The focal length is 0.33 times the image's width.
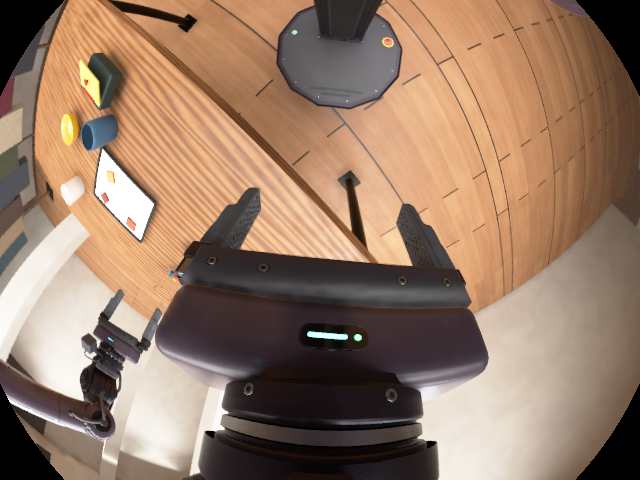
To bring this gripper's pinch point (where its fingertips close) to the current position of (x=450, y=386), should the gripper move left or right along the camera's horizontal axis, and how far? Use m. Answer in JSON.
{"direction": "right", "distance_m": 0.036}

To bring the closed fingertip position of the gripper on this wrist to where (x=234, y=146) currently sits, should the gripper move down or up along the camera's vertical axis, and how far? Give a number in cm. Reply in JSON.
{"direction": "up", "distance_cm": 15.5}

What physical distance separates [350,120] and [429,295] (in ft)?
3.761

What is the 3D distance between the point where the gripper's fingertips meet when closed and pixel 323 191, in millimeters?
1141

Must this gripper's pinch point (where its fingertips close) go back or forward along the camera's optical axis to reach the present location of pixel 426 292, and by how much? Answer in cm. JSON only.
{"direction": "back", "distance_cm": 9.3}

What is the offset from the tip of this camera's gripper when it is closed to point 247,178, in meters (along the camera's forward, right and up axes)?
(0.241, -0.157, 0.099)

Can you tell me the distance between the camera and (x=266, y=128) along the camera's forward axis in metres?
1.041

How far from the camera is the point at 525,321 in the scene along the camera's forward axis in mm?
1491

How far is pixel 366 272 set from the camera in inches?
2.95

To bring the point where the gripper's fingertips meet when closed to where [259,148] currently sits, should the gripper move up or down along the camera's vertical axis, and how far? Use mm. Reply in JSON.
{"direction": "up", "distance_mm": 146}

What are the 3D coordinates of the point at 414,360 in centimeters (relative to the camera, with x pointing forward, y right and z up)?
(4.7, 2.6, -3.3)

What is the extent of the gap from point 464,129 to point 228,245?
4.591 ft

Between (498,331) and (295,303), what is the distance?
289.2cm

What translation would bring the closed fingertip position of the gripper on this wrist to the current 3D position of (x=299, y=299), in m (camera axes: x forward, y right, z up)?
(-0.096, -0.015, -0.046)

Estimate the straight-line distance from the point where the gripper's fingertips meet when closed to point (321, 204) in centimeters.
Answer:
30.0

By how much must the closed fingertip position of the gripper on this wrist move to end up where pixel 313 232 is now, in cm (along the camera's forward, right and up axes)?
(31.6, -2.3, -1.0)

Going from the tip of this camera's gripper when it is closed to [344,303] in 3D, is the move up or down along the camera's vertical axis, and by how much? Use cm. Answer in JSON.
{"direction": "down", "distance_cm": 4.7}

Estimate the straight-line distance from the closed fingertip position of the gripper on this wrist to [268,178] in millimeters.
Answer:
281

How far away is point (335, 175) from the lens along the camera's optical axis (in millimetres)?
1202

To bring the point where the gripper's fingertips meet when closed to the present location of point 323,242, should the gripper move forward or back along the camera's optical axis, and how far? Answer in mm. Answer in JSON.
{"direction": "forward", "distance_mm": 332}
